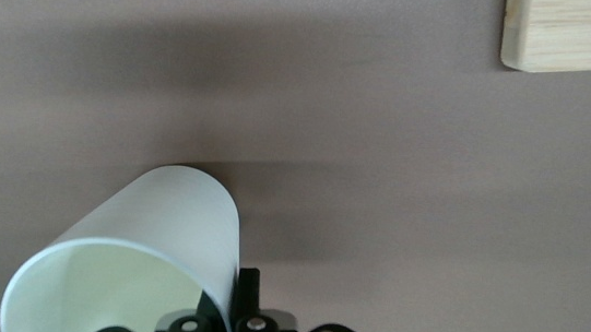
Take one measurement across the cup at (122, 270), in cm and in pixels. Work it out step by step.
Physical span: about 6.5 cm
Endpoints: (29, 259), (234, 285)
Span in pixels = sqrt((234 - 29)^2 + (285 - 259)^2) = 207 px
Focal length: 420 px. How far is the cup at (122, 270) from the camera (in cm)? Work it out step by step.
Distance = focal length * physical span / span in pixels = 420 * 6.5 / 207 = 13.2 cm
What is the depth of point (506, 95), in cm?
17.2
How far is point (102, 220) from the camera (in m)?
0.14
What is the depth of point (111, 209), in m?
0.15
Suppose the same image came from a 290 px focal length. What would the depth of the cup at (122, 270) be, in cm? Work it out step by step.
Distance = focal length * physical span / span in pixels = 290 * 6.5 / 207 = 9.1 cm
